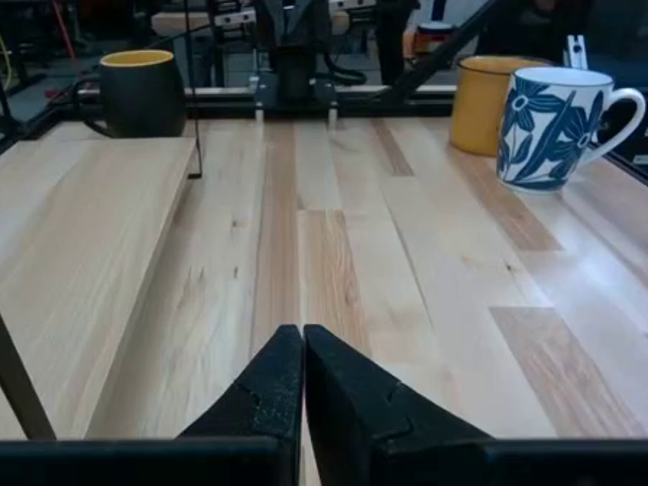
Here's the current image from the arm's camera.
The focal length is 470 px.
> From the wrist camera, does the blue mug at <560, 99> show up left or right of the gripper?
The side of the gripper that the blue mug at <560, 99> is on is the right.
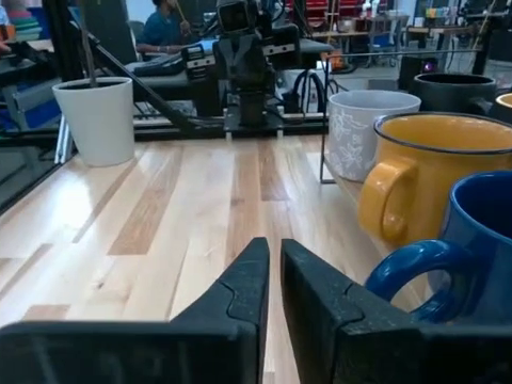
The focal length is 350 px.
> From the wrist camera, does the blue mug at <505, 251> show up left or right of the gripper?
The side of the gripper that the blue mug at <505, 251> is on is the right.
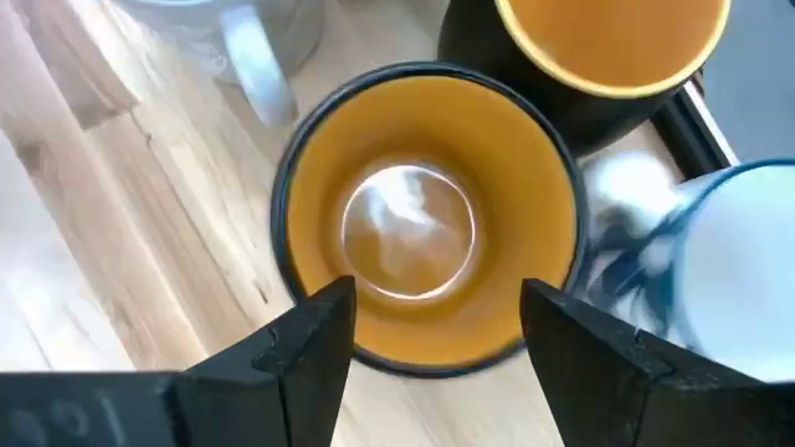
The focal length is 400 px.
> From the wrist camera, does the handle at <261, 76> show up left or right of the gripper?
The side of the gripper that the handle at <261, 76> is on is the left.
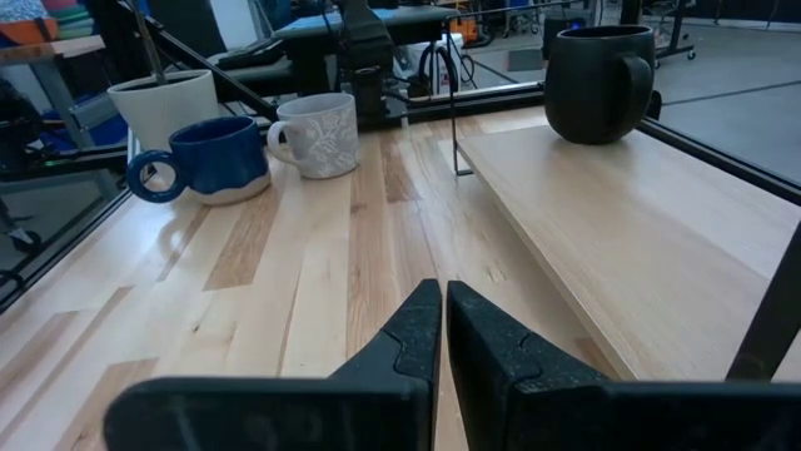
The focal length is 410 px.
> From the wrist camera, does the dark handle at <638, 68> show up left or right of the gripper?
The side of the gripper that the dark handle at <638, 68> is on is the right.
